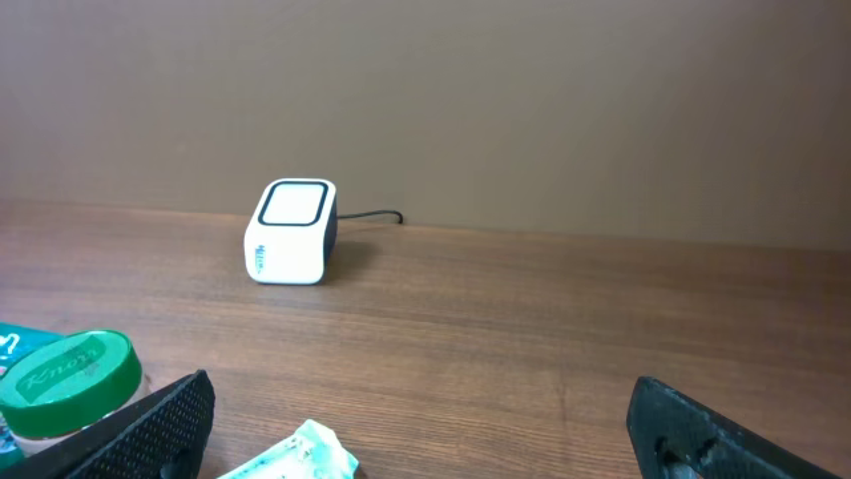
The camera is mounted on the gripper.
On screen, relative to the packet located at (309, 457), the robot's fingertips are higher.
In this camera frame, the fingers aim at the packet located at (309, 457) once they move down.
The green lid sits 24.9cm from the gripper's fingertips.
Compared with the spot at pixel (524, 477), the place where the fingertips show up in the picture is higher.
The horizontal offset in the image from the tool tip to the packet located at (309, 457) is 7.0cm left.
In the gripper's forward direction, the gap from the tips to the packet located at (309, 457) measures 11.2cm.
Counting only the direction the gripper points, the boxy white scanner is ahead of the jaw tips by 36.4cm.
